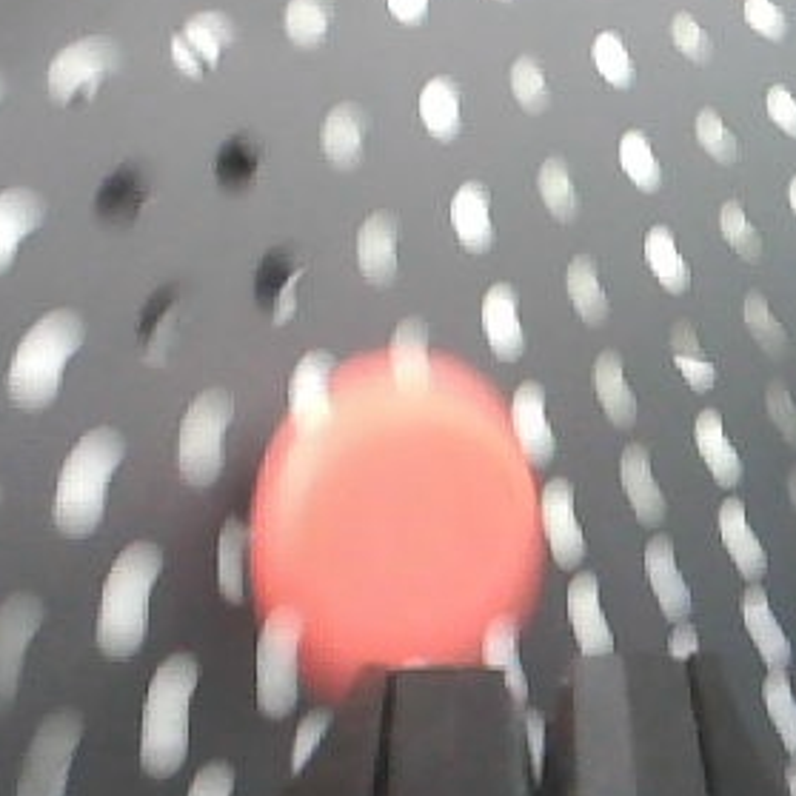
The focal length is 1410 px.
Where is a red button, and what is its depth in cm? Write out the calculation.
Pixel: (392, 514)
Edges: (253, 555), (531, 477)
Span in pixels = √((531 − 253)² + (555 − 477)²) = 289 px
Physical span ≈ 3.7 cm
Depth = focal length × physical span ÷ span in pixels = 1410 × 3.7 ÷ 289 = 18.1 cm
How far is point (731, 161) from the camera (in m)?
0.23
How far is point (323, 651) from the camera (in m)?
0.17
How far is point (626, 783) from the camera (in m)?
0.09
